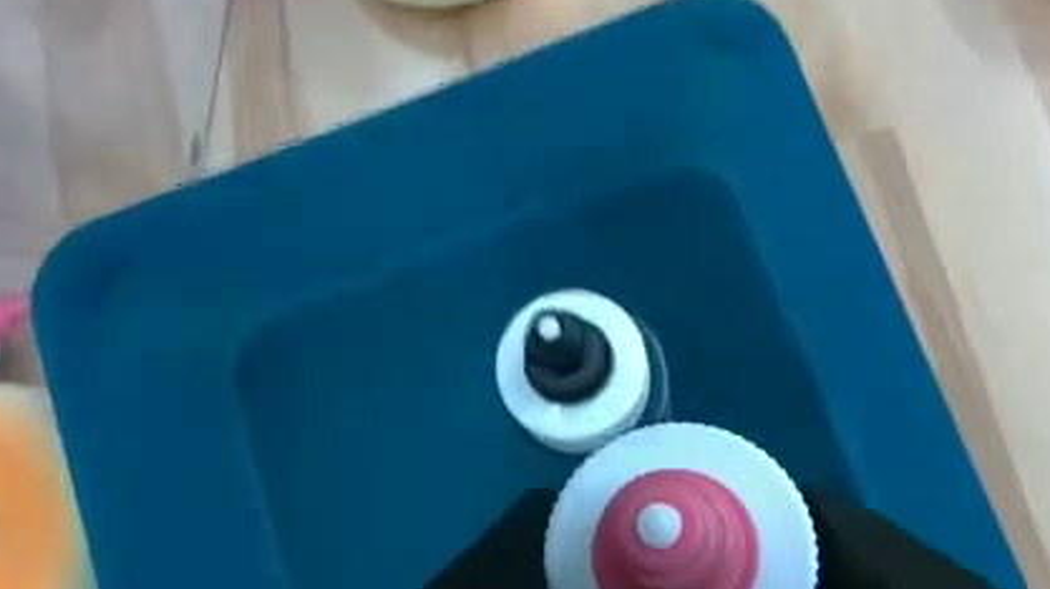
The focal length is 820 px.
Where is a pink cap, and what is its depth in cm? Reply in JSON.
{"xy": [678, 537], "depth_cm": 7.7}
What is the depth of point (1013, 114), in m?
0.246
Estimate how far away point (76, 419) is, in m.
0.185
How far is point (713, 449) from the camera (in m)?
0.085
